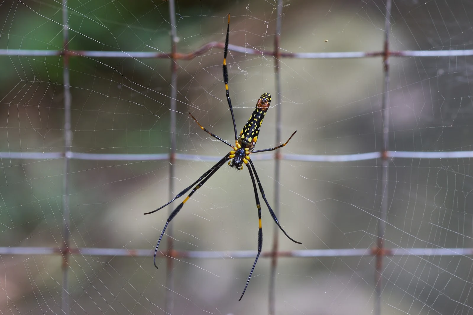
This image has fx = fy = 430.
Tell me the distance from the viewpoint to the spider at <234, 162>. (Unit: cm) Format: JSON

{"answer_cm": 20.1}

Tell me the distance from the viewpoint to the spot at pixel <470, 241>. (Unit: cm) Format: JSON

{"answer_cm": 25.6}

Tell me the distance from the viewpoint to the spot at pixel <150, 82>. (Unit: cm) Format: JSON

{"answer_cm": 25.1}

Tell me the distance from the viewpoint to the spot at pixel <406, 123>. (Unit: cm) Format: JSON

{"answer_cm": 25.4}

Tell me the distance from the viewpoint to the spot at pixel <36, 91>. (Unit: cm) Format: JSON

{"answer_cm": 25.4}

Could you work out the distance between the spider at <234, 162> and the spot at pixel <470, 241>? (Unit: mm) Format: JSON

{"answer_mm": 159}

